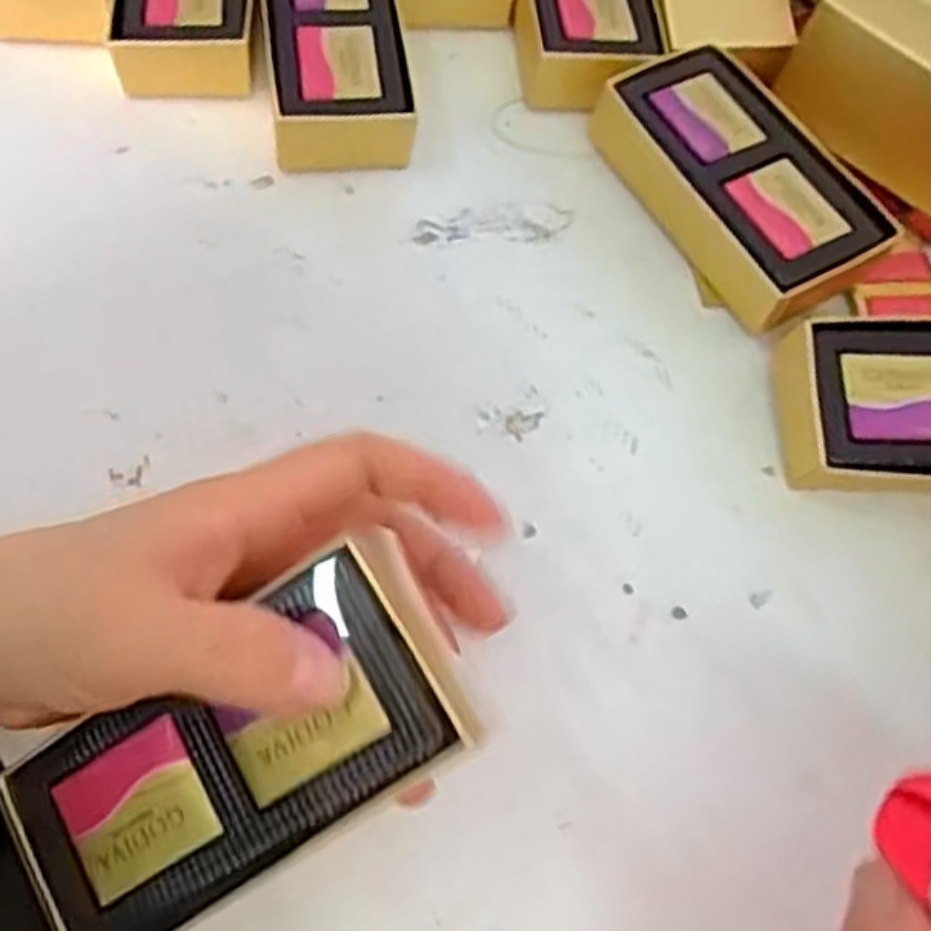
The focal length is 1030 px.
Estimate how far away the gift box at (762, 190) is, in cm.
40.3
